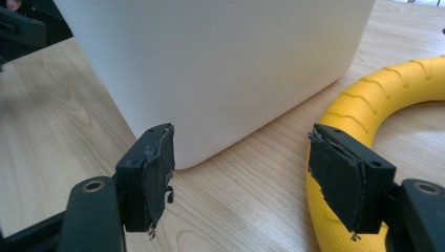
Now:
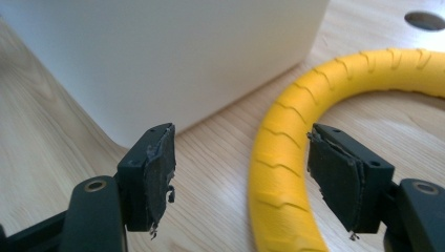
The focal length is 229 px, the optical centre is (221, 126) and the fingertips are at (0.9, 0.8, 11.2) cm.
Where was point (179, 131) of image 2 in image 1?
[221, 150]
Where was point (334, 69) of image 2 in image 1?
[386, 77]
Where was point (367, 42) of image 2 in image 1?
[408, 56]
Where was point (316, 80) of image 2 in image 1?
[369, 88]
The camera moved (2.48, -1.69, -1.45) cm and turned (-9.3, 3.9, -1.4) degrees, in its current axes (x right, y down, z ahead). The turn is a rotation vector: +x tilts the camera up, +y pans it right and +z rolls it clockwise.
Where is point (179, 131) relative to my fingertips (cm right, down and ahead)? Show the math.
In image 1: (221, 150)
Lens distortion: small
Corrected for the turn = (221, 150) rotated by (9.3, -3.9, 1.4) degrees = (205, 113)
Shift in x = 205 - 179 = 26 px
Pixels from centre = 205 - 221 = -16 px
Depth = (focal length · move right - pixels from centre · move ahead) / shift = (229 · 2.48 - (-16) · (-1.45)) / 26 = (567.92 - 23.2) / 26 = 544.72 / 26 = 21.0 cm
Right of the camera = (x - centre x) · depth / focal length = (179 - 221) · 21.0 / 229 = -3.9 cm
Down from the camera = (y - centre y) · depth / focal length = (131 - 126) · 21.0 / 229 = 0.5 cm
Offset = (right, down, depth) - fingertips = (-3.9, 0.5, 21.0) - (0.9, 0.8, 11.2) = (-4.8, -0.3, 9.8) cm
Between the fingers? no
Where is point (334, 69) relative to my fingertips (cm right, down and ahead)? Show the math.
In image 1: (386, 77)
Lens distortion: small
Corrected for the turn = (386, 77) rotated by (9.3, -3.9, 1.4) degrees = (372, 44)
Shift in x = 372 - 334 = 38 px
Pixels from centre = 372 - 221 = 151 px
Depth = (focal length · move right - pixels from centre · move ahead) / shift = (229 · 2.48 - 151 · (-1.45)) / 38 = (567.92 - (-218.95)) / 38 = 786.87 / 38 = 20.7 cm
Right of the camera = (x - centre x) · depth / focal length = (334 - 221) · 20.7 / 229 = 10.2 cm
Down from the camera = (y - centre y) · depth / focal length = (69 - 126) · 20.7 / 229 = -5.2 cm
Offset = (right, down, depth) - fingertips = (10.2, -5.2, 20.7) - (0.9, 0.8, 11.2) = (9.3, -6.0, 9.5) cm
Between the fingers? no
